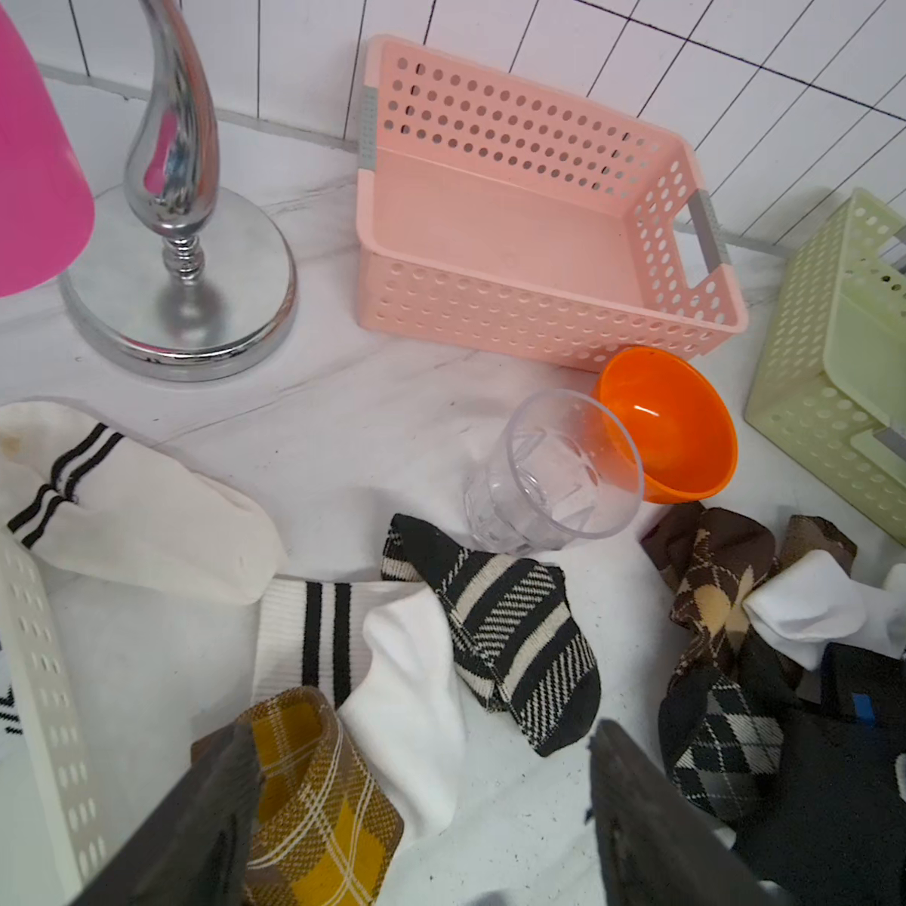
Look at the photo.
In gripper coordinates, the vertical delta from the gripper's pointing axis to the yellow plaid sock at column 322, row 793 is 11.5 centimetres down.
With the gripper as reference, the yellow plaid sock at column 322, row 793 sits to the left.
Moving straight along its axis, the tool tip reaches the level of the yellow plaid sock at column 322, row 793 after 6.1 centimetres.
